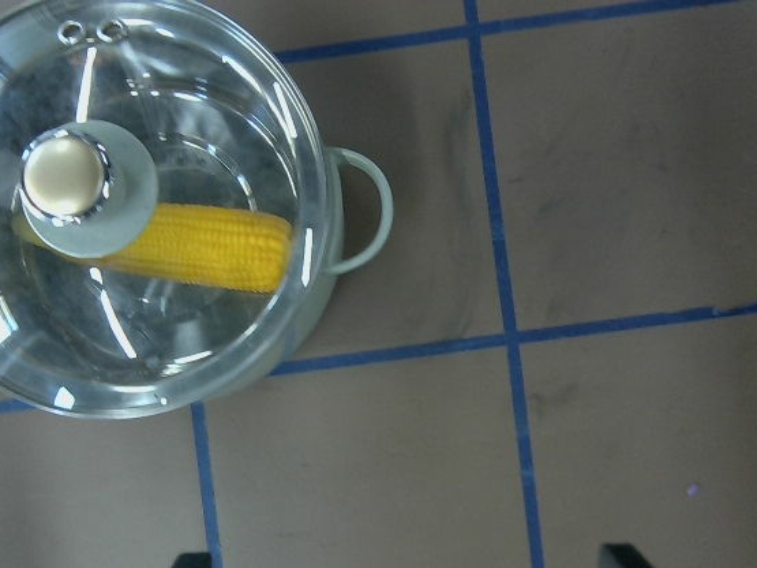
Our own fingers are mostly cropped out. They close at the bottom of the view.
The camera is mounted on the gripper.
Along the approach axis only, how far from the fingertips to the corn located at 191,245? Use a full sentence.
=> The forward offset of the corn located at 191,245 from the gripper's fingertips along the tool axis is 237 millimetres.
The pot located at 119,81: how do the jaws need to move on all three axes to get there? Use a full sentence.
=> To bring the fingertips to the pot located at 119,81, the gripper must move 164 millimetres to the left, 194 millimetres up and 266 millimetres forward.
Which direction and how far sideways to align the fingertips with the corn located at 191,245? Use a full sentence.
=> Centering the tool tip on the corn located at 191,245 calls for a sideways translation of 113 millimetres to the left.
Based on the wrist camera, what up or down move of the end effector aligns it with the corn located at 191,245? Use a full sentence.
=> The up/down offset of the corn located at 191,245 from the tool axis, in the gripper's own frame, is 88 millimetres up.
